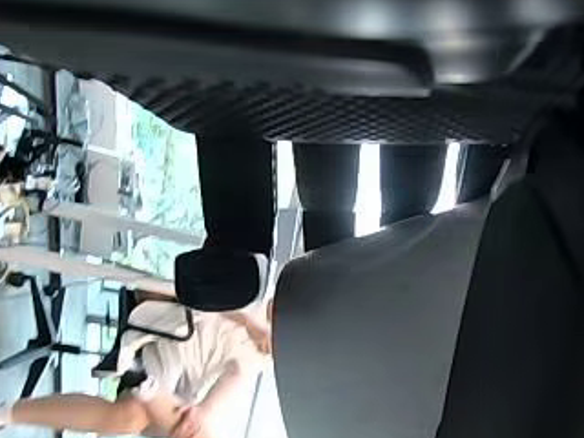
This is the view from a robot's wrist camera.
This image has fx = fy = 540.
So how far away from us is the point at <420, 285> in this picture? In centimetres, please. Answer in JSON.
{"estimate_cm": 9}
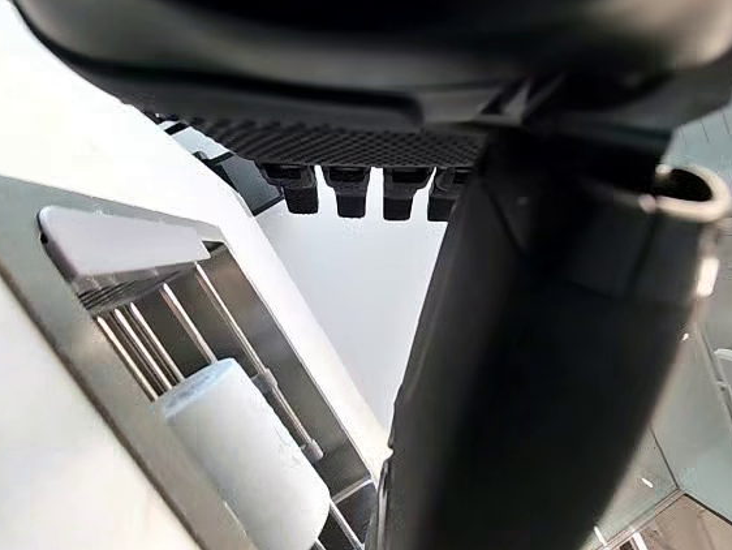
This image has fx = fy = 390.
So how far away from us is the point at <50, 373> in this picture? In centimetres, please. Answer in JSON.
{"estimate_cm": 12}
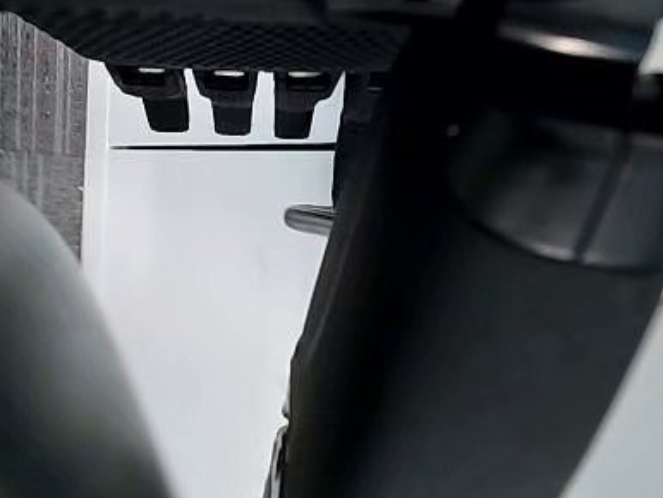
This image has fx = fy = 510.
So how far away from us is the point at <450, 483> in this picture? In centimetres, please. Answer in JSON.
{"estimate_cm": 5}
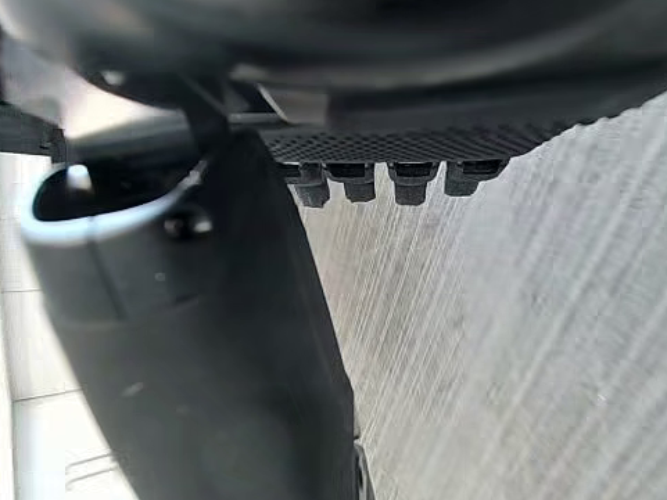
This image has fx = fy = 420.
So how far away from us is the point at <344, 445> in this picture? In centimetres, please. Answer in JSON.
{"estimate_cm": 6}
